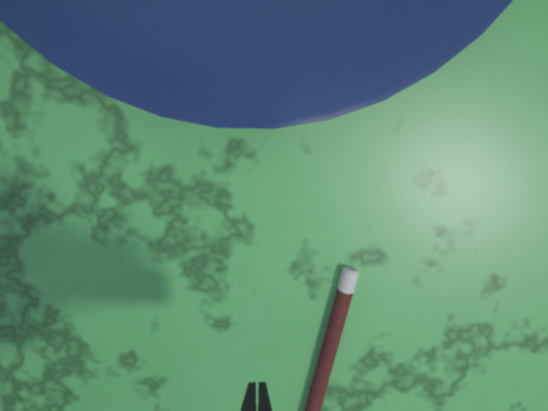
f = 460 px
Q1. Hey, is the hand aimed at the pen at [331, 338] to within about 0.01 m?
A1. no

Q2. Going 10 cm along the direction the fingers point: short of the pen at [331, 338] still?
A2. no

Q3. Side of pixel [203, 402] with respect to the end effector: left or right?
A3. left

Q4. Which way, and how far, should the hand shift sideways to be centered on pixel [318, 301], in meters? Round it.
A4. right 0.03 m

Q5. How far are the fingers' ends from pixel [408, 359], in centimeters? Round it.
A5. 11 cm

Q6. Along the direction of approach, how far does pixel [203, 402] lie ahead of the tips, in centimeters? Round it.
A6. 7 cm

